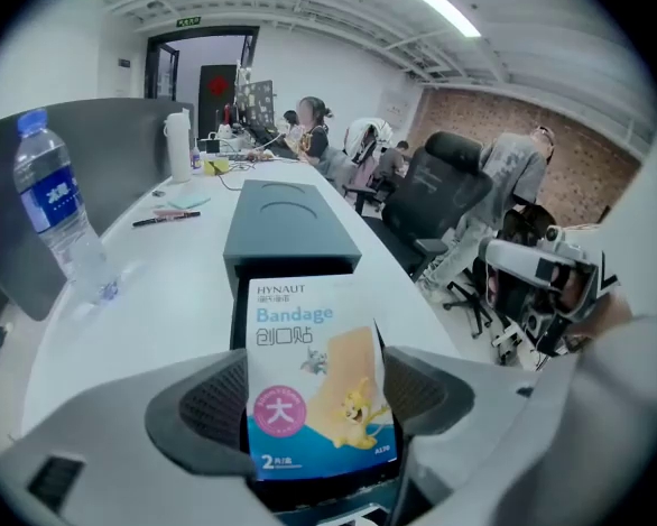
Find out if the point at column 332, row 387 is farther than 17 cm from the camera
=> No.
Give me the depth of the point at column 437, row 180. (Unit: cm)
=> Approximately 81.6 cm.
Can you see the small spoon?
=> No.
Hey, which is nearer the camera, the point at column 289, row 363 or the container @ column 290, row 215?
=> The point at column 289, row 363.
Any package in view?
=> Yes.
